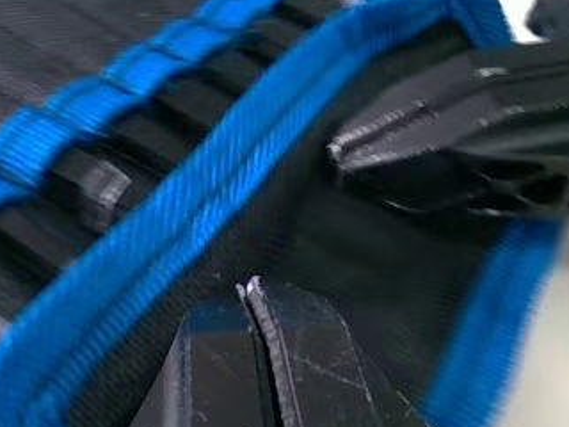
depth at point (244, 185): 118 mm
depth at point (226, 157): 119 mm
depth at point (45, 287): 99 mm
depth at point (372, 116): 139 mm
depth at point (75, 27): 141 mm
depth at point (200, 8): 162 mm
